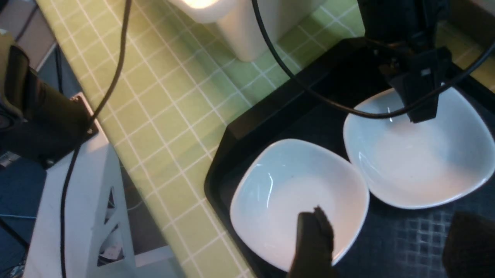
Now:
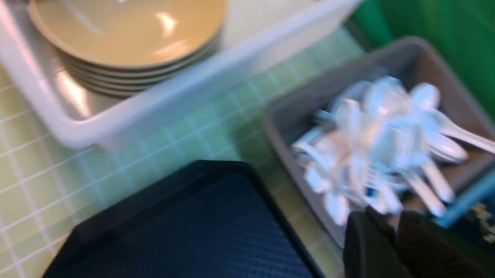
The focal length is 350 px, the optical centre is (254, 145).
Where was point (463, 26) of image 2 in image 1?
out of view
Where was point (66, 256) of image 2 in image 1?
[217, 156]
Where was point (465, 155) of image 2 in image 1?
out of view
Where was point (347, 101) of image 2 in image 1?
out of view
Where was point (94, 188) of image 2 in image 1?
[233, 95]
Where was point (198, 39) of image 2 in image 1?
out of view
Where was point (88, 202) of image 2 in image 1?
[230, 109]
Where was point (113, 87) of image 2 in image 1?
out of view
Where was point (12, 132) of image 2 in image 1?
[154, 61]
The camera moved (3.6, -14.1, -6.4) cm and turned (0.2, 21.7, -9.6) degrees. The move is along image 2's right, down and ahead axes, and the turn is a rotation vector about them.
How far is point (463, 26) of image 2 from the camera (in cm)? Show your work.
Match in image 1: out of view, so can't triangulate
Estimated depth ~ 51.2 cm
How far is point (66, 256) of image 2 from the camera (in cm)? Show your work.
Match in image 1: (217, 156)
Lens distortion: small
Corrected for the turn = (217, 156) rotated by (-0.2, -21.7, 9.6) degrees = (69, 139)
Shift in y = 139 - 256 = -117 px
Pixels from centre = 139 - 145 = -6 px
Depth = (focal length * move down - pixels from centre * move ahead) / shift = (350 * (-14.1) - (-6) * (-6.4)) / (-117) = (-4935 - 38.4) / (-117) = -4973.4 / (-117) = 42.5 cm
